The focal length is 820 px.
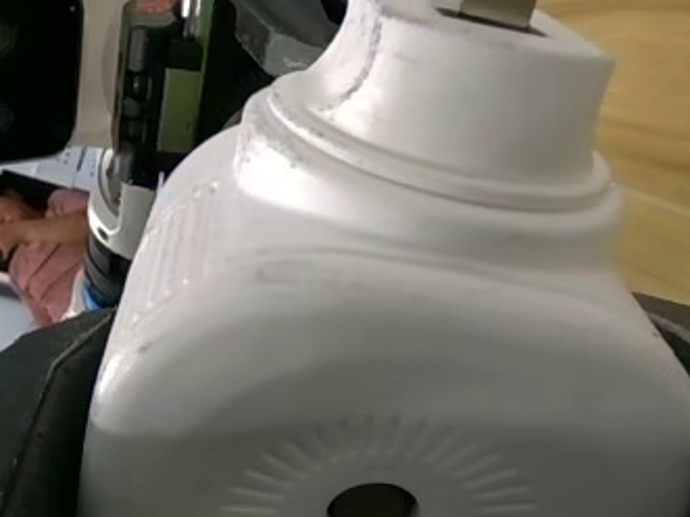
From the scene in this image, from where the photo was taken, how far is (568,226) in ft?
0.23

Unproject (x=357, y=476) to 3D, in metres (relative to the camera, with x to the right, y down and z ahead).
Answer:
(0.001, 0.019, 0.072)

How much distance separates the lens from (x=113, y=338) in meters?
0.07

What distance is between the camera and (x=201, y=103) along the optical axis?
18.2cm

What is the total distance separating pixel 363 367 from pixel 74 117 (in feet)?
0.48

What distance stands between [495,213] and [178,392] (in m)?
0.03

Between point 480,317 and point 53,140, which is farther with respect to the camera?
point 53,140

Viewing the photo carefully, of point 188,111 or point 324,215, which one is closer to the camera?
point 324,215

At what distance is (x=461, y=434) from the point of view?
70mm

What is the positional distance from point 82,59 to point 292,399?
5.73 inches

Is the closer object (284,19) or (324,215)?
(324,215)

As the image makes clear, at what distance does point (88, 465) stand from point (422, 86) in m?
0.04

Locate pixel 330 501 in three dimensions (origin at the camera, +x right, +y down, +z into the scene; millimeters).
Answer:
(-1, 22, 73)

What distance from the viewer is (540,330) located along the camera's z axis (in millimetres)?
67

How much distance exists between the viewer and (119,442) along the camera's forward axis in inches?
2.60

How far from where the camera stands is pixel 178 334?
6.4cm

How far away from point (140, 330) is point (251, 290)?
1.0 cm

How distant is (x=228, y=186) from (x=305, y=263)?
0.02m

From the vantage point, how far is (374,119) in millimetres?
70

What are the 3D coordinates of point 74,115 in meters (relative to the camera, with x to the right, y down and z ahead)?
(-0.064, -0.033, 0.188)

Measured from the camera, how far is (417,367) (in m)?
0.07
